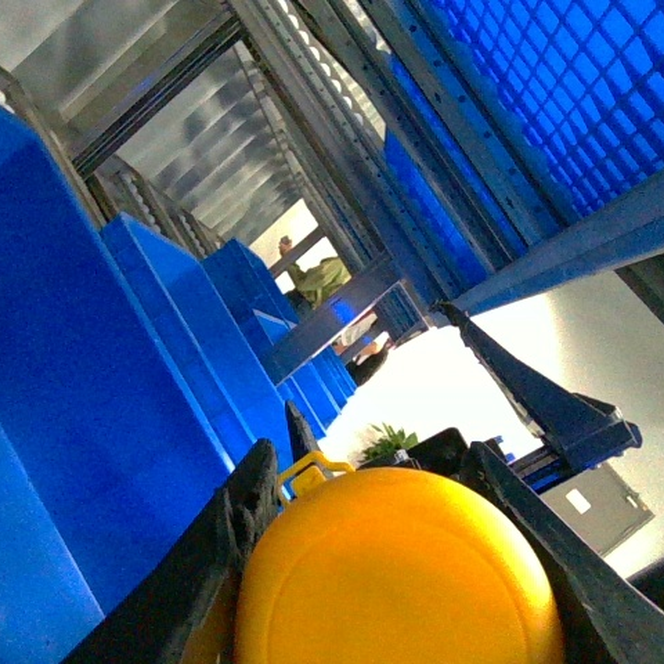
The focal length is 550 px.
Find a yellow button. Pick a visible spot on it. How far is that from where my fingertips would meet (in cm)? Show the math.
Where the fingertips would meet: at (363, 457), depth ≈ 10.2 cm
Yellow button: at (399, 573), depth ≈ 6.3 cm
Ahead = object depth - fingertip depth = 6.3 - 10.2 = -3.9 cm
Right of the fingertips ≈ 0.1 cm
Down from the fingertips ≈ 0.5 cm
Straight-line distance = √(ahead² + right² + down²) = √((-3.9)² + 0.1² + 0.5²) = 3.9 cm
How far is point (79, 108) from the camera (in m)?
1.025
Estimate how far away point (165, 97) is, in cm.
97.6
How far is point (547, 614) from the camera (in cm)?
6.3
